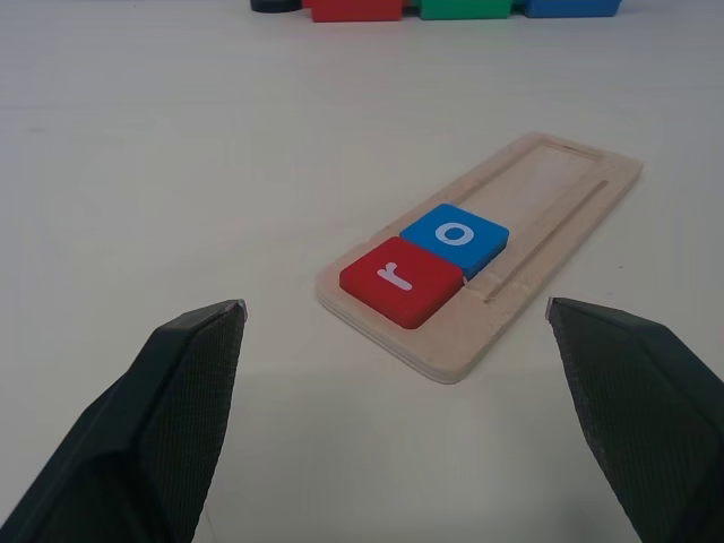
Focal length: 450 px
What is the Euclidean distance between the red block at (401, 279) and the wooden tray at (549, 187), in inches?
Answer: 4.1
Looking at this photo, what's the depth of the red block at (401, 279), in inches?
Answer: 6.0
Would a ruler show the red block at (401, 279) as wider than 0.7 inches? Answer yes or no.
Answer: Yes
